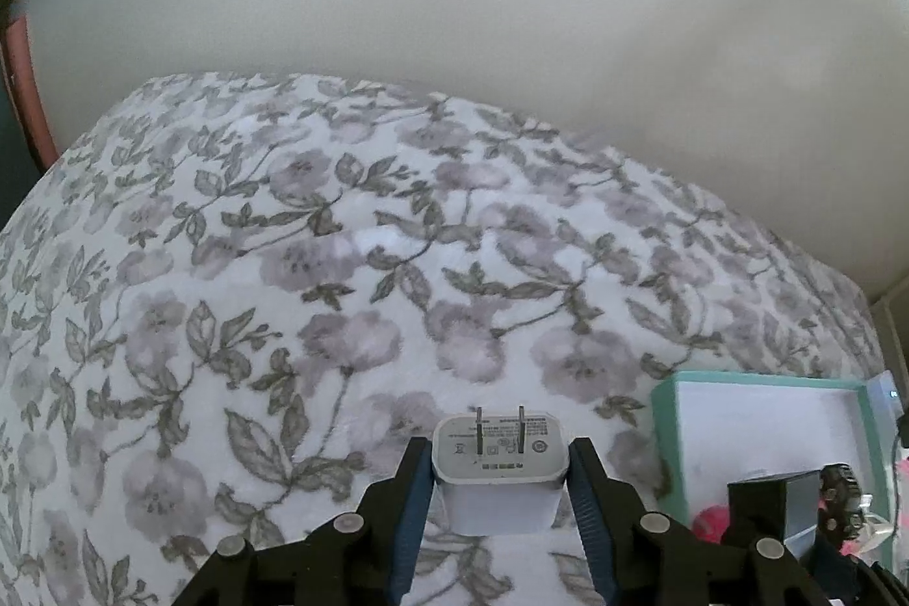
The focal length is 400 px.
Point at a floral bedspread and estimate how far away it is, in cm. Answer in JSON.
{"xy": [255, 283], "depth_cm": 23.9}
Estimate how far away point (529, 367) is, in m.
0.256
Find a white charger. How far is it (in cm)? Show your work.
Location: (499, 467)
Opposite edges: (436, 475), (568, 466)
Size in the image = sqrt((568 - 436)**2 + (475 - 466)**2) = 132 px
True size ~ 3.5 cm
Depth = focal length * true size / size in the image = 400 * 3.5 / 132 = 10.6 cm
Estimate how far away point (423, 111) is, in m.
0.371
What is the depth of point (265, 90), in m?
0.361
